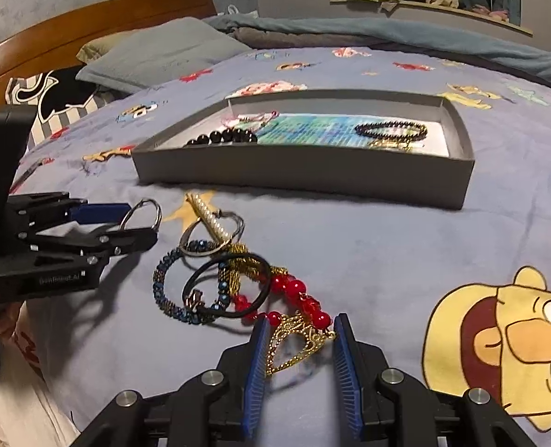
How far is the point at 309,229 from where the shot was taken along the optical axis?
0.171 m

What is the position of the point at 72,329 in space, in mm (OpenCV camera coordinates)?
(-149, 71, 157)

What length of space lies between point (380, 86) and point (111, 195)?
0.469 metres

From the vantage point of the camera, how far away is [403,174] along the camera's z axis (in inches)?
6.27

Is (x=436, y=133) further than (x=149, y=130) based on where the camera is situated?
No

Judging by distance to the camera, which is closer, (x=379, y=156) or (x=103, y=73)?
(x=379, y=156)

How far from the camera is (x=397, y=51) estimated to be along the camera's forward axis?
954 millimetres

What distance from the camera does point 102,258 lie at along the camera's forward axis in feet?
0.505

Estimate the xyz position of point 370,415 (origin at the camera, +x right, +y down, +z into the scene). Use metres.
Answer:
(0.023, 0.046, 0.055)

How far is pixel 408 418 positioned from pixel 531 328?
3.90 inches

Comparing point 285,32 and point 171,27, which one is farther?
point 285,32

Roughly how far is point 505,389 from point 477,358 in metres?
0.021

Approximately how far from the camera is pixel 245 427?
0.182ft

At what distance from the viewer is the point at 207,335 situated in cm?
14.3

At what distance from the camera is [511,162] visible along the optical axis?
199 millimetres

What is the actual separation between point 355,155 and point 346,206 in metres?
0.033

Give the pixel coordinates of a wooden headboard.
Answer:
(71, 39)

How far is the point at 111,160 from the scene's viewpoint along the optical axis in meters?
0.327
